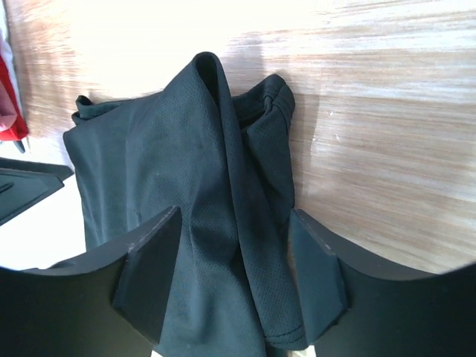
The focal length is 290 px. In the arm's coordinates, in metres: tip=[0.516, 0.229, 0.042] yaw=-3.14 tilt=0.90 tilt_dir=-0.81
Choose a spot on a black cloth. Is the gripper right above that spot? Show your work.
Black cloth: pixel (190, 146)
Where the gripper would land: (233, 213)
Offset right in the image ≈ -0.025 m
Offset up in the image ≈ 0.032 m
Image right, in the arm's axes = (cos(yaw), sin(yaw)) = (cos(-3.14), sin(-3.14)) = (-1.000, -0.002)
Image up, in the arm's axes = (-sin(yaw), cos(yaw)) = (0.002, -1.000)
Move = offset right · image right + offset up · image up = -0.025 · (-1.000, -0.002) + 0.032 · (0.002, -1.000) = (0.025, -0.032) m
Goal = tip + move = (0.516, 0.229) + (0.025, -0.032) = (0.541, 0.197) m
Length of the move = √(0.025² + (-0.032)²) = 0.041 m
Lined up (within 0.02 m)? 0.041 ≥ 0.02, so no
